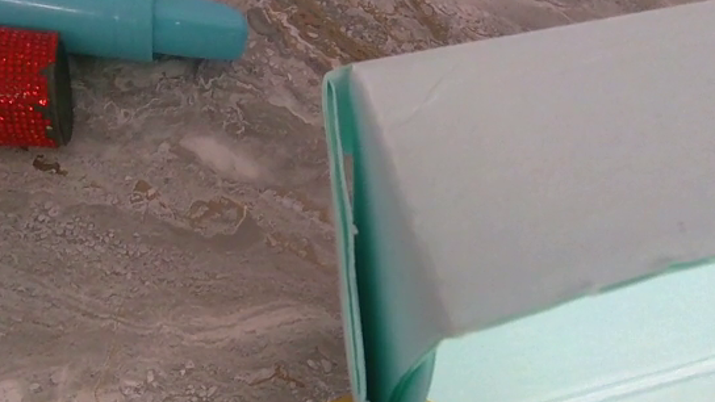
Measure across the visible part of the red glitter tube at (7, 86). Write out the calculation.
Physical size ≈ 3.8 cm
Edges: (7, 28), (7, 145)
Size in pixels = 145 − 28 = 117 px
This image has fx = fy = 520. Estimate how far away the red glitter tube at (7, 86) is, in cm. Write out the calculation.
Distance = focal length × physical size ÷ size in pixels = 520 × 3.8 ÷ 117 = 16.9 cm
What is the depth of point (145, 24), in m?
0.191
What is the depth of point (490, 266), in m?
0.062
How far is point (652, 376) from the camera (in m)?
0.154
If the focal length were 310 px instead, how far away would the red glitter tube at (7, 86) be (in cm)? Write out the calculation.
Distance = focal length × physical size ÷ size in pixels = 310 × 3.8 ÷ 117 = 10.1 cm
